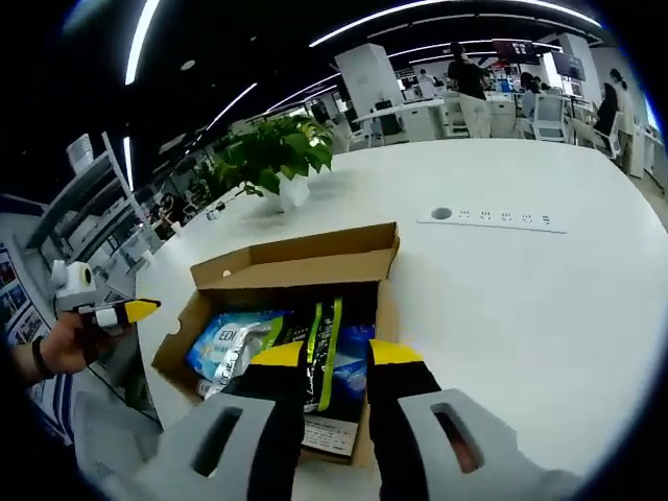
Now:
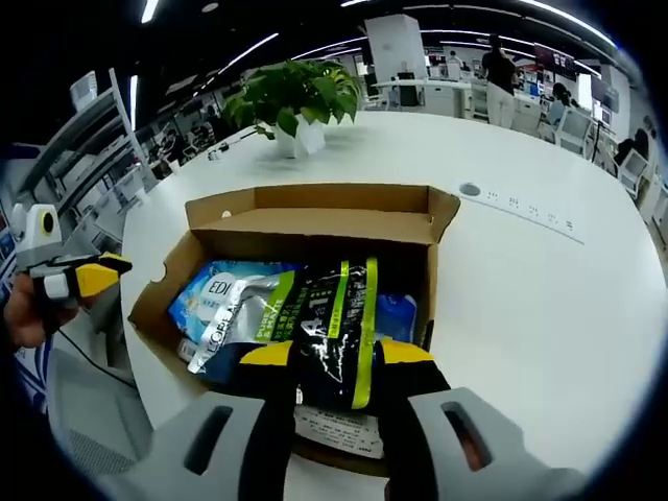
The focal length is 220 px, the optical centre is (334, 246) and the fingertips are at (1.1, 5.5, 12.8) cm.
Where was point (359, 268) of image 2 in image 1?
[329, 308]
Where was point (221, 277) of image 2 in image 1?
[228, 326]
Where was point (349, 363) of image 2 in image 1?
[318, 380]
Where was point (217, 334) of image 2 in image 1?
[227, 371]
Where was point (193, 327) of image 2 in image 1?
[208, 369]
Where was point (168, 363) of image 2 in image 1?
[190, 398]
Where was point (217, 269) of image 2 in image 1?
[224, 321]
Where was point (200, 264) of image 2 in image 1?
[210, 318]
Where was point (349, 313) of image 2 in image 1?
[319, 343]
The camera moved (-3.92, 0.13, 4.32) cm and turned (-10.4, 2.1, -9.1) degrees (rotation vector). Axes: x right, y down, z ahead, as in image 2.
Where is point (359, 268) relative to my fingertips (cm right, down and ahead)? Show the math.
Match in image 1: (329, 308)
Lens distortion: small
Corrected for the turn = (329, 308) rotated by (10.4, -2.1, 9.1) degrees = (315, 265)
Disparity in x = 315 − 359 = -44 px
Pixels from centre = 315 − 334 = -19 px
Depth = (focal length × move right − pixels from centre × move ahead) / disparity = (220 × (-3.92) − (-19) × 4.32) / (-44) = (-862.4 − (-82.08)) / (-44) = -780.32 / (-44) = 17.7 cm
Right of the camera = (x − centre x) × depth / focal length = (359 − 334) × 17.7 / 220 = 2.0 cm
Down from the camera = (y − centre y) × depth / focal length = (268 − 246) × 17.7 / 220 = 1.8 cm
From the fingertips = (right, down, depth) − fingertips = (2.0, 1.8, 17.7) − (1.1, 5.5, 12.8) = (0.9, -3.7, 4.9) cm
Between the fingers? no
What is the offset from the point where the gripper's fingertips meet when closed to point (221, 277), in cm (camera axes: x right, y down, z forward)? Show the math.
Match in image 1: (228, 326)
Lens distortion: too large to triangulate
Depth ≈ 24.1 cm
Right of the camera ≈ -13.8 cm
Down from the camera ≈ 3.7 cm
From the fingertips = (right, down, depth) − fingertips = (-13.8, 3.7, 24.1) − (1.1, 5.5, 12.8) = (-14.9, -1.8, 11.3) cm
Between the fingers? no
